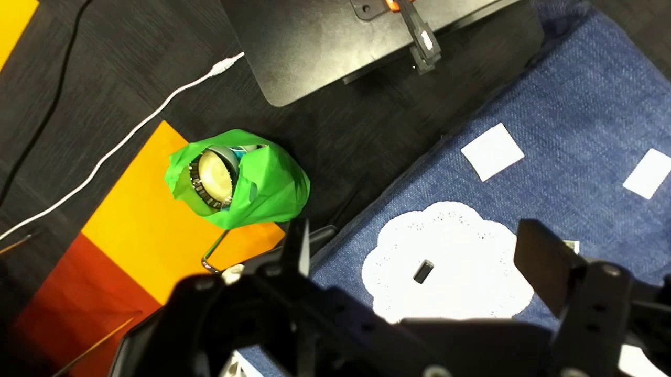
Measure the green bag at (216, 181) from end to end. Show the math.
Physical size ~ 39.5 cm
Endpoints: (169, 188), (301, 169)
Apparent size = sqrt((301 - 169)**2 + (188 - 169)**2) = 133 px
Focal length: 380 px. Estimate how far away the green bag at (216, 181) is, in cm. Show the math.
Distance from the camera = focal length * physical size / apparent size = 380 * 39.5 / 133 = 112.9 cm
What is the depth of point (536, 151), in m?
0.520
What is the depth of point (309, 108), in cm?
128.2
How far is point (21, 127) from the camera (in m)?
1.448
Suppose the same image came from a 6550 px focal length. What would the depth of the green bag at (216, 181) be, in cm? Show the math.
Distance from the camera = focal length * physical size / apparent size = 6550 * 39.5 / 133 = 1945.3 cm
